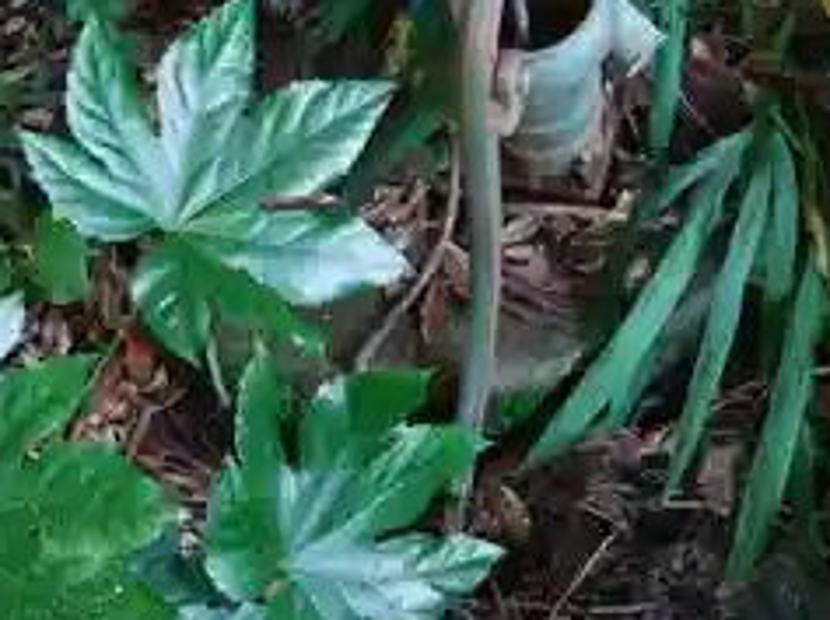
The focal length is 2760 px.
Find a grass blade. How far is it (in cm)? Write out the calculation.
Location: (723, 324)
Edges: (674, 492), (768, 159)
Size in pixels = sqrt((768 - 674)^2 + (492 - 159)^2) = 346 px
Real size: about 37.5 cm
Depth = focal length * real size / size in pixels = 2760 * 37.5 / 346 = 299.1 cm
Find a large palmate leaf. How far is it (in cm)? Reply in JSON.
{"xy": [337, 555], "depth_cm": 229.0}
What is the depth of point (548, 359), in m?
3.072
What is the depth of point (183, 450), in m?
3.059
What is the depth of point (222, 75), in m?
2.305
